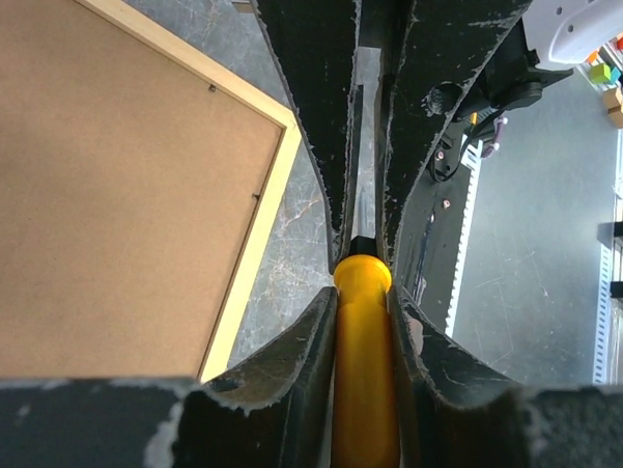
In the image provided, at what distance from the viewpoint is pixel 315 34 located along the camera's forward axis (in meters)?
0.09

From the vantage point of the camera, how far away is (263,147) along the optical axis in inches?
14.96

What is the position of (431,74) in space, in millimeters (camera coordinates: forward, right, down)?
(91, 25, -33)

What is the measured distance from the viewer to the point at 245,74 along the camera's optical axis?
38.4 cm

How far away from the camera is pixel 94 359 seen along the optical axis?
296 millimetres

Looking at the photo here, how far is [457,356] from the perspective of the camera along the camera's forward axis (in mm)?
84

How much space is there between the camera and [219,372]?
0.33 m

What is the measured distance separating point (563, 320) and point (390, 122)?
62.7 centimetres

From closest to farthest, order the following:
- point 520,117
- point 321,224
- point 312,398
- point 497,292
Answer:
point 312,398 < point 321,224 < point 497,292 < point 520,117

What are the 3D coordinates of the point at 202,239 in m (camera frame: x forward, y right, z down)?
(0.342, -0.079, 0.004)

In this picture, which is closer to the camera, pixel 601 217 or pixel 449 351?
pixel 449 351

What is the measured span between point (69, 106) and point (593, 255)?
727 mm

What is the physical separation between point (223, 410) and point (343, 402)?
65mm

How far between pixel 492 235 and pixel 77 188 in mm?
442

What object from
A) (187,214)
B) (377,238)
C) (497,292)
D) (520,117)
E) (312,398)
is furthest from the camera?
(520,117)

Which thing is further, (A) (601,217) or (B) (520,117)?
(A) (601,217)

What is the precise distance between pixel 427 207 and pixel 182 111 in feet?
0.87

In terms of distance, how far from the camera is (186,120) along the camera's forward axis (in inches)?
13.82

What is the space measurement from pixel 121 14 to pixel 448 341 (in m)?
0.34

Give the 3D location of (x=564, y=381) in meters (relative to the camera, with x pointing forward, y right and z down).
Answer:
(0.588, 0.356, 0.208)

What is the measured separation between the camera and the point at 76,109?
0.31m

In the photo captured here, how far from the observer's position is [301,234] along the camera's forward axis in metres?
0.39

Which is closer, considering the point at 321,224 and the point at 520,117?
the point at 321,224
